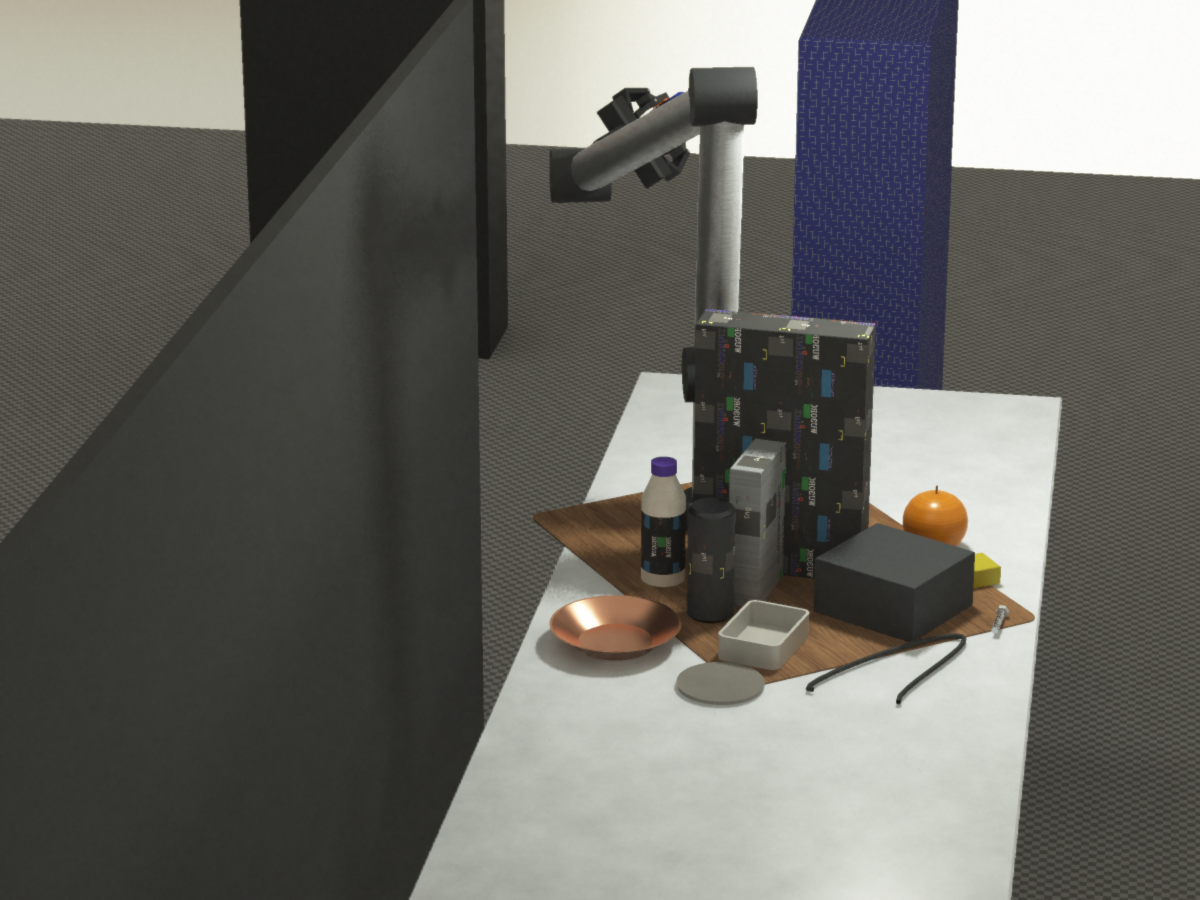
The plate located at x=615, y=626 is less than 2 m from camera, true?
no
What depth does the camera see the can located at x=710, y=560 at?
3.58 m
How far does the camera sit from the box located at x=894, y=582?
3.56 m
The point at x=748, y=689 is how far from the point at x=679, y=571?
0.29 m
Please tell me the depth of the point at x=881, y=407 as seen from the camera.
4.22 m
So how far away from us is the point at x=748, y=689 in this picture?
3.45 m
